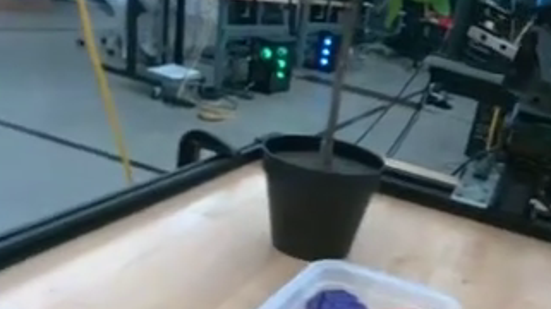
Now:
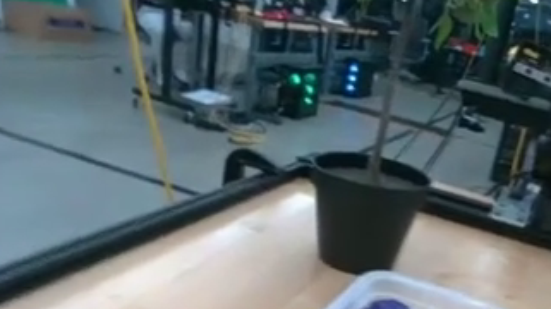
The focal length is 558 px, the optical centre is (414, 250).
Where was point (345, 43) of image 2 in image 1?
[318, 16]
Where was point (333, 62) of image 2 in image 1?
[306, 35]
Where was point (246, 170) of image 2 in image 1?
[201, 153]
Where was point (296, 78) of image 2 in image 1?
[267, 51]
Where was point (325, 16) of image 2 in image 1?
out of view
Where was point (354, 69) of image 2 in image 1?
[328, 42]
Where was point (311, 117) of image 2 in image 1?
[283, 92]
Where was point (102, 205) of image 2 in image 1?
[66, 184]
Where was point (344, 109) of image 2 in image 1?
[317, 83]
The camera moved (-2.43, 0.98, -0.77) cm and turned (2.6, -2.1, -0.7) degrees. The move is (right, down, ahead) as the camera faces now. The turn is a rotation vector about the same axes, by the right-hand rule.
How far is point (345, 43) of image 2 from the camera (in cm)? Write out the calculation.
Same point in image 1: (318, 16)
Lens distortion: small
With the camera's turn undone = (318, 16) rotated by (-2.6, 2.1, 0.7) degrees = (343, 45)
Disparity in x = 343 − 345 = -2 px, too small to triangulate
Estimated depth ≈ 507.6 cm
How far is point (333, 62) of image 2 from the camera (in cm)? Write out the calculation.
Same point in image 1: (306, 35)
Lens distortion: small
With the camera's turn undone = (306, 35) rotated by (-2.6, 2.1, 0.7) degrees = (331, 64)
Disparity in x = 331 − 333 = -2 px, too small to triangulate
Estimated depth ≈ 509.1 cm
